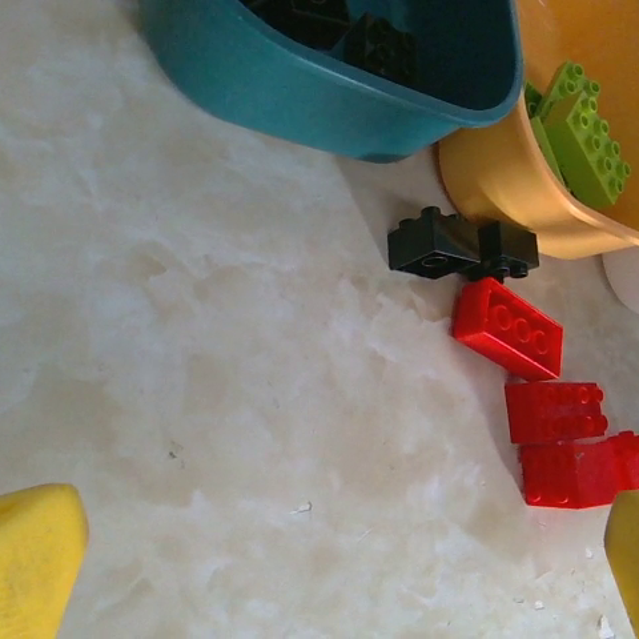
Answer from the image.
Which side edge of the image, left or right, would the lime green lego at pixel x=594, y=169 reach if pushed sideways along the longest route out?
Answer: Left.
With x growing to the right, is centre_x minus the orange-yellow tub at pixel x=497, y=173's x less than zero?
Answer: Yes.
